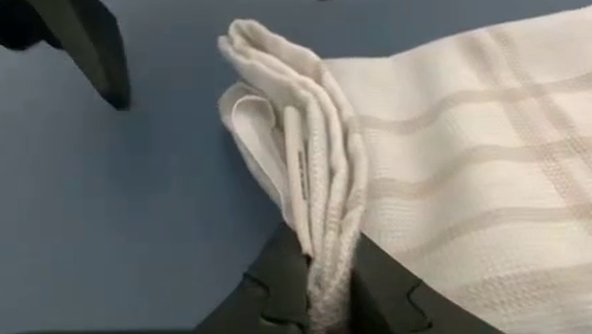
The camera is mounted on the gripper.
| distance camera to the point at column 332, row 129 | 0.124 m |
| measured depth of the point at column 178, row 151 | 0.179 m |
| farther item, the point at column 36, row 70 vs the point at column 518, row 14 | the point at column 36, row 70 |
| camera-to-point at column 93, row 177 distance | 0.178 m |
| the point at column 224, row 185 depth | 0.162 m |
